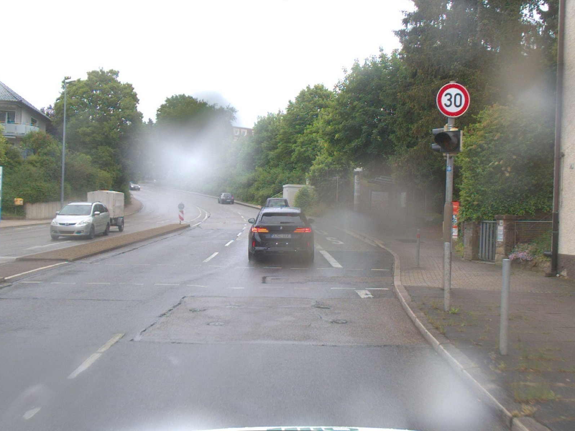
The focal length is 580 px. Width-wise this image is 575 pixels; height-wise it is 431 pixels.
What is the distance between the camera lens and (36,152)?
48.4 meters

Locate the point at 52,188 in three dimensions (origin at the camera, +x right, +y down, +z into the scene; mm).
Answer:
(-17940, -1949, 44132)

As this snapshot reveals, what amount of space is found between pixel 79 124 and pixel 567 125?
170 ft

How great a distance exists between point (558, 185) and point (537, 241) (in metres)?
2.62

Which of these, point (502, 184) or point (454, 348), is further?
point (502, 184)

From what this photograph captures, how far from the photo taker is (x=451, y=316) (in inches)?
311

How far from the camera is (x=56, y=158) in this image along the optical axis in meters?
46.7

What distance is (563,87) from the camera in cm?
1286

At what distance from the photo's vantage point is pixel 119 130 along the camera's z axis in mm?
58356

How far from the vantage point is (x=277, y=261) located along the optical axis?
15567 mm

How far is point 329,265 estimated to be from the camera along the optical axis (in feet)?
51.5

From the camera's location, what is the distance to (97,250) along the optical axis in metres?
19.1

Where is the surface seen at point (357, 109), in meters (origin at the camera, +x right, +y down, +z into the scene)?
(4.58, -6.71, 38.27)

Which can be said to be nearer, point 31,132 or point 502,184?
point 502,184

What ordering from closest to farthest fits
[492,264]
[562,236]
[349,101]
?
[562,236]
[492,264]
[349,101]

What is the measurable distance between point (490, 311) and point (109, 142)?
57.0 m

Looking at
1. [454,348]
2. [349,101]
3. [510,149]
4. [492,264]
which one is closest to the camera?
[454,348]

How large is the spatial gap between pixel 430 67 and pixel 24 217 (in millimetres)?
37812

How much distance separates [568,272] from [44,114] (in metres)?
67.9

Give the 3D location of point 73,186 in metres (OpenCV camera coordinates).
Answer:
(-17.81, -2.33, 48.12)

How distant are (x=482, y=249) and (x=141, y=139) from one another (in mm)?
50356

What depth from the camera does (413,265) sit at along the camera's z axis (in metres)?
16.0

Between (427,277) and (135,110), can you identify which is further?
(135,110)
